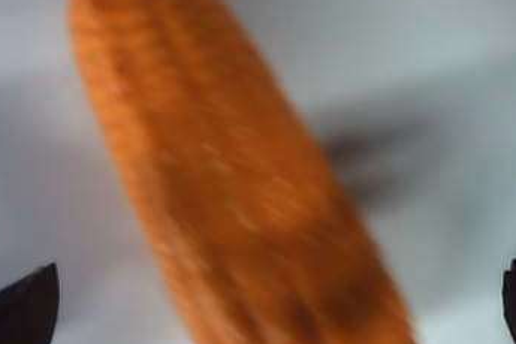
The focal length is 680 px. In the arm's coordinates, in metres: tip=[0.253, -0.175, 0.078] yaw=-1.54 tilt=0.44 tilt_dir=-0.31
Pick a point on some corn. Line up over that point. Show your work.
Corn: at (244, 223)
Going straight down, the gripper lands at: (251, 255)
Offset right in the image ≈ -0.008 m
Offset up in the image ≈ 0.012 m
Image right, in the arm's axes = (cos(yaw), sin(yaw)) = (cos(-1.54), sin(-1.54)) = (0.031, -1.000)
Image up, in the arm's axes = (-sin(yaw), cos(yaw)) = (1.000, 0.031)
Move = offset right * image right + offset up * image up = -0.008 * (0.031, -1.000) + 0.012 * (1.000, 0.031) = (0.012, 0.008) m
New position = tip + move = (0.253, -0.175) + (0.012, 0.008) = (0.265, -0.167) m
Distance to move = sqrt(0.012^2 + 0.008^2) = 0.014 m
Lined up before the move (within 0.02 m)? 0.014 < 0.02, so yes
